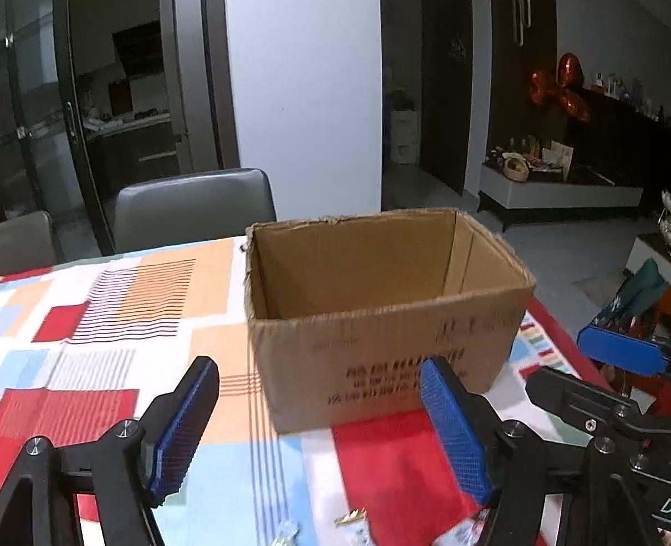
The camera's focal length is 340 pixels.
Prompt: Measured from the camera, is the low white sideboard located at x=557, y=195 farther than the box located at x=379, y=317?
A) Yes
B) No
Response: A

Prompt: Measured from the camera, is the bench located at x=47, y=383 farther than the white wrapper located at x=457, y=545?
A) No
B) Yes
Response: B

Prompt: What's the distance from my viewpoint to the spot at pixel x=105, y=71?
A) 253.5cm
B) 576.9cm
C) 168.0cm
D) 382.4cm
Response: A

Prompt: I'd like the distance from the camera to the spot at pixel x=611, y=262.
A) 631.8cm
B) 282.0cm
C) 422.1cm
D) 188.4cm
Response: D

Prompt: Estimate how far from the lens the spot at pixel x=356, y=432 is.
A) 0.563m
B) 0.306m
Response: B

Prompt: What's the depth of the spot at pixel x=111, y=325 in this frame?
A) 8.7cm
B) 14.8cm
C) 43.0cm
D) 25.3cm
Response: C

